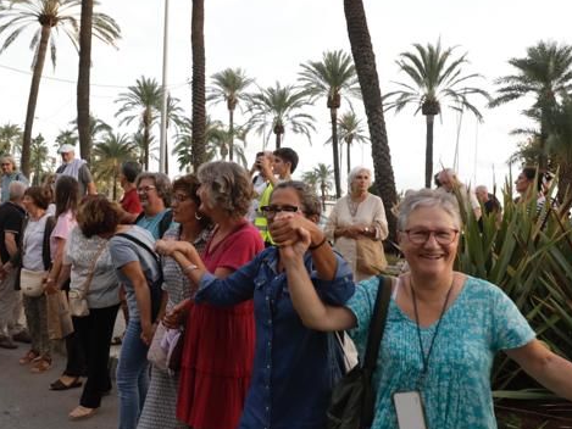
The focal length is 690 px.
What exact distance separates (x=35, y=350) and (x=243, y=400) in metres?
4.26

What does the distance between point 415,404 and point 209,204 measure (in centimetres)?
137

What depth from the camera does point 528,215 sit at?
17.4ft

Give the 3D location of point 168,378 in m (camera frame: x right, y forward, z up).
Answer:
(-0.68, 3.89, -0.95)

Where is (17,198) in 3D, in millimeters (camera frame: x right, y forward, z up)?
(-3076, 7542, 191)

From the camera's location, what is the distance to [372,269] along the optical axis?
7197 mm

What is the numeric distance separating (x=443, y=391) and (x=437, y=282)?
0.35 meters

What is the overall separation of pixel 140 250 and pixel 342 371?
6.08ft

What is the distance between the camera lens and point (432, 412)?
2.26 m

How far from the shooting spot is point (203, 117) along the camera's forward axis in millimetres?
17594

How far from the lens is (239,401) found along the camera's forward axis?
10.9ft

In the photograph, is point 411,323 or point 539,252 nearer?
point 411,323

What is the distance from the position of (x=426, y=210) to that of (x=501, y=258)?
2.74 metres

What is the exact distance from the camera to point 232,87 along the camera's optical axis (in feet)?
189

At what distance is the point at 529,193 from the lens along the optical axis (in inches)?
213

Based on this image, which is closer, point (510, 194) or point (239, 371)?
point (239, 371)

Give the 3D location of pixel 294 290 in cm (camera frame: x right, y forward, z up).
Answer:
(2, 244, -27)

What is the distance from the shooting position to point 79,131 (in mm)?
19692

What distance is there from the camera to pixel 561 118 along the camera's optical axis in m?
40.6

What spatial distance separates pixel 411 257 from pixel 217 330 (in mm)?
1325

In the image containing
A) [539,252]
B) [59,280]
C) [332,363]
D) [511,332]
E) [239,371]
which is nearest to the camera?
[511,332]

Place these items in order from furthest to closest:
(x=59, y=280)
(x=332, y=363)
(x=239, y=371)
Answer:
1. (x=59, y=280)
2. (x=239, y=371)
3. (x=332, y=363)

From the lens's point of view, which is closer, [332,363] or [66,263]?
[332,363]
